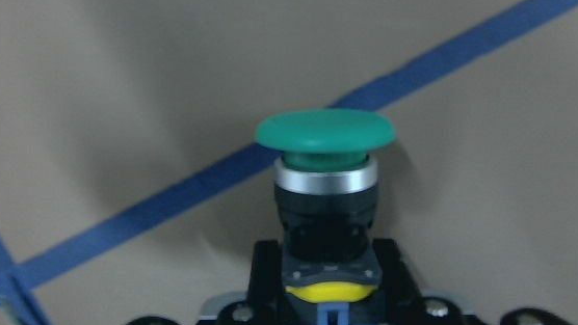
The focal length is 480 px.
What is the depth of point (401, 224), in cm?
16.5
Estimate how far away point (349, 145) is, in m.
0.135
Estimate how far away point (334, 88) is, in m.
0.163
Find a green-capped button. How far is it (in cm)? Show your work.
Position in the image: (317, 139)
Endpoints: (256, 140), (393, 140)
Span in pixels = 393 − 256 = 137 px
Real span ≈ 4.1 cm
Distance = focal length × real span ÷ span in pixels = 480 × 4.1 ÷ 137 = 14.4 cm
